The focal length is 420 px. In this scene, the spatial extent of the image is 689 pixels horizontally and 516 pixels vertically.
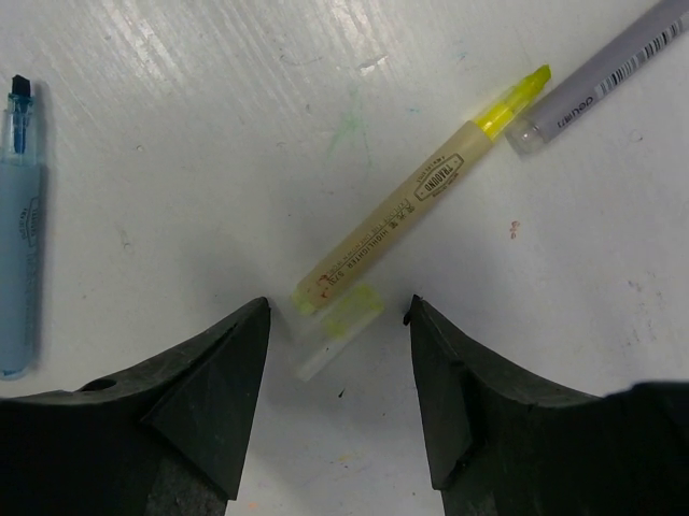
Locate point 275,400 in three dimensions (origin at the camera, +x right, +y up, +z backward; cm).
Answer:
(-3.0, -5.6, -16.5)

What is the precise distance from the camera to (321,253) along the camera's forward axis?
0.473 ft

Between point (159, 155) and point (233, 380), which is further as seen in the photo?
point (159, 155)

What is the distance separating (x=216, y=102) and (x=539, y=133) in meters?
0.098

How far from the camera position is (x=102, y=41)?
12.5 cm

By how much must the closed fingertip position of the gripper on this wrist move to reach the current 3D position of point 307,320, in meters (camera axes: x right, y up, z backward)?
(-0.011, -0.005, -0.004)

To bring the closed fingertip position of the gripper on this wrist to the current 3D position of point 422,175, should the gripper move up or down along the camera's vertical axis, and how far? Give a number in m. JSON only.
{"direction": "up", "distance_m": 0.043}

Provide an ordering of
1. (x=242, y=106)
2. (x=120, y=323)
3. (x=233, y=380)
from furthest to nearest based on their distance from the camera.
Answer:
(x=120, y=323) → (x=242, y=106) → (x=233, y=380)

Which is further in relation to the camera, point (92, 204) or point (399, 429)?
point (399, 429)

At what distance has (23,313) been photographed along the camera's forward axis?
0.479 ft

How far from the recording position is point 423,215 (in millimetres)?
139

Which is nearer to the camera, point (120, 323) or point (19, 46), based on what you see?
point (19, 46)

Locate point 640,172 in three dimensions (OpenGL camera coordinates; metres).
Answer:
(0.092, 0.027, -0.134)

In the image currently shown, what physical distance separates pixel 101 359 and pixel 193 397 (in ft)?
0.334

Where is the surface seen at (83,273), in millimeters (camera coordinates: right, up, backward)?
(-96, -6, -149)

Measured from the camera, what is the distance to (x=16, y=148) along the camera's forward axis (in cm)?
13.0

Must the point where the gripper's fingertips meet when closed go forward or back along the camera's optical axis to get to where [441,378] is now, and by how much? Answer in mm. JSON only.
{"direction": "back", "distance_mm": 53}

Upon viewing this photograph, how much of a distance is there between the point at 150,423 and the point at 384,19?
117mm

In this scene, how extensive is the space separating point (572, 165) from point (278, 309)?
109mm

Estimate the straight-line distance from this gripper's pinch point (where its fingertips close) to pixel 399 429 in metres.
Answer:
0.059

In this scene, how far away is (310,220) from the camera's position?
14.1 centimetres

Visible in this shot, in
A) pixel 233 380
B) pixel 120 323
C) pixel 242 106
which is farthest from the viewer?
pixel 120 323

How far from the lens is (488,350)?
0.098 meters

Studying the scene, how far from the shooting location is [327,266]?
0.141 meters

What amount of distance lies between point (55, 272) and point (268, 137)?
0.092 metres

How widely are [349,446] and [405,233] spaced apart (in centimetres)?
9.2

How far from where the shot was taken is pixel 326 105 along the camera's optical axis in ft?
0.426
